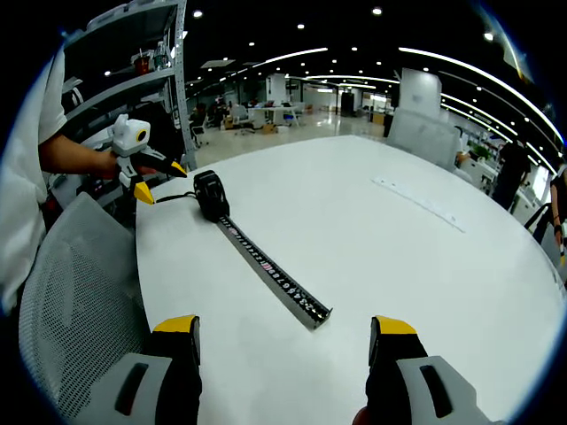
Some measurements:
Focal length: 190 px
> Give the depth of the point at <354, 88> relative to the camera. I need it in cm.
468.8
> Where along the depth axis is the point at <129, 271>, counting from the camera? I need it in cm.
24.6
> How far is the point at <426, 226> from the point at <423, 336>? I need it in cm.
23.2
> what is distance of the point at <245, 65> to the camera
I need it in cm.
430.9
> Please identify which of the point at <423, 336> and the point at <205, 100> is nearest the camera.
point at <423, 336>
